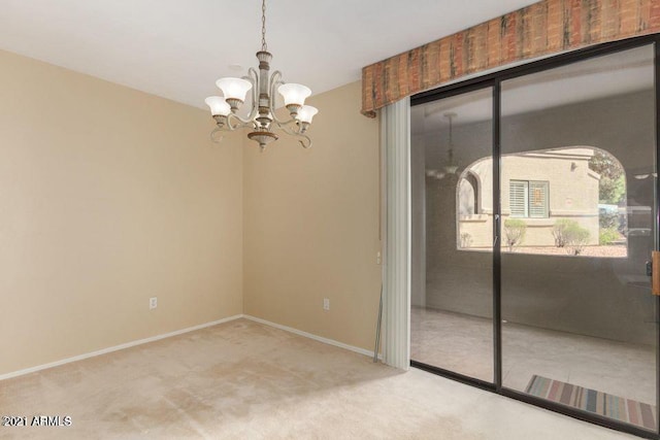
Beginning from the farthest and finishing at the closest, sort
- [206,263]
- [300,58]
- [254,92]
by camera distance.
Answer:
[206,263]
[300,58]
[254,92]

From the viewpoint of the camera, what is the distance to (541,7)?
7.49 ft

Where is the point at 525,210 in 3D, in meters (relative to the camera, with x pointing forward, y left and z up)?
(2.64, -1.50, 0.07)

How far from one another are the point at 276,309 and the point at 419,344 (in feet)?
6.11

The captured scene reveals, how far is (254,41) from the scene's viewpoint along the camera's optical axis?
9.07 ft

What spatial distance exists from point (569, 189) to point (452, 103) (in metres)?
1.18

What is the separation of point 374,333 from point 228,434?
1634 mm

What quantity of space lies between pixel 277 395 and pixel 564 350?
6.99ft

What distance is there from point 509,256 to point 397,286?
3.14 feet

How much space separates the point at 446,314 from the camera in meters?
3.06

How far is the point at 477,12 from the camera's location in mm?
2379

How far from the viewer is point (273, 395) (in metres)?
2.61

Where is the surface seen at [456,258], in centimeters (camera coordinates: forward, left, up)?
(297, -109, -33)

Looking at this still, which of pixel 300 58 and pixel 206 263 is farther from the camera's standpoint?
pixel 206 263

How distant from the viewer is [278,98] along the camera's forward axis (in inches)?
159

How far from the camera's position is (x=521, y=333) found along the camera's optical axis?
2.64 meters

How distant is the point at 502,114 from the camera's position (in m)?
2.72

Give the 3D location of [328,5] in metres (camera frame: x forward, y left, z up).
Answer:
(2.31, 0.01, 1.44)

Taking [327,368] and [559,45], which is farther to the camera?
[327,368]

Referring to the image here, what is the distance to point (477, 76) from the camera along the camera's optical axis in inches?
111

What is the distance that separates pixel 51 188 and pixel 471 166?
374 cm

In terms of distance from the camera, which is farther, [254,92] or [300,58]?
[300,58]

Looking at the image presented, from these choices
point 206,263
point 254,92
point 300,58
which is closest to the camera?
point 254,92
